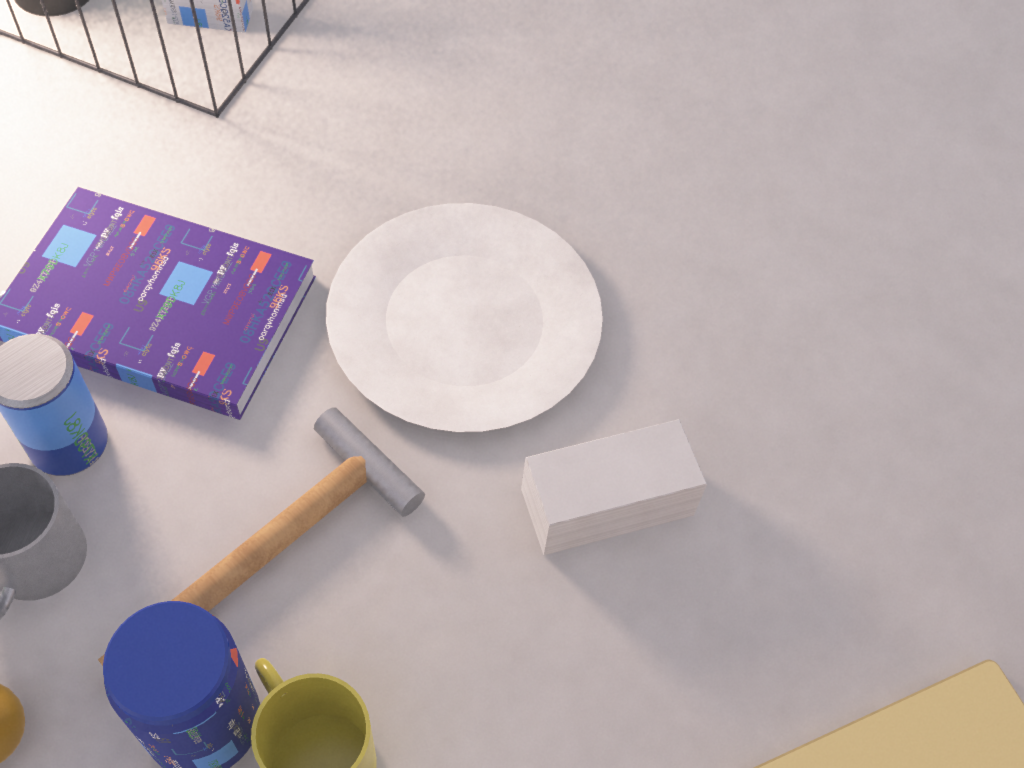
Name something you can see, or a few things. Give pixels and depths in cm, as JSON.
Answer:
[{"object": "mug", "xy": [310, 723], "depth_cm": 91.3}, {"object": "hammer", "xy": [309, 509], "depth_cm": 98.0}]

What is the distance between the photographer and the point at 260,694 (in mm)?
926

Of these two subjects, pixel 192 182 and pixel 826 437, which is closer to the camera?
pixel 826 437

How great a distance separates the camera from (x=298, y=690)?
0.85m

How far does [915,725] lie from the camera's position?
92.7 centimetres

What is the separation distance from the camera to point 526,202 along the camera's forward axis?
1.19m

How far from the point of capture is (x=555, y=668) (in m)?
0.95

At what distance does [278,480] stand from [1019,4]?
985mm

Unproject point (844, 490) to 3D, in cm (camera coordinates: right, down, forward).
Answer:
(28.5, 9.1, 104.1)

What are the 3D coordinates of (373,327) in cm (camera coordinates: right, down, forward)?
(-12.5, -5.1, 109.3)

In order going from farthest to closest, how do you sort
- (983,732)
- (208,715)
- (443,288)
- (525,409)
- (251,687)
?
(443,288) → (525,409) → (983,732) → (251,687) → (208,715)

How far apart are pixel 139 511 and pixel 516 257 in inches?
16.07

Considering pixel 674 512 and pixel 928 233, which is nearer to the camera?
pixel 674 512

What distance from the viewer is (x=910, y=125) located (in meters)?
1.26

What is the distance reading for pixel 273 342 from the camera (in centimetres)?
107.4

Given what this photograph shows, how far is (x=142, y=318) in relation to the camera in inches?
41.89

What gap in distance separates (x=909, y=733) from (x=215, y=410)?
620 millimetres

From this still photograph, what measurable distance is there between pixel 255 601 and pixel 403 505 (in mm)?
139
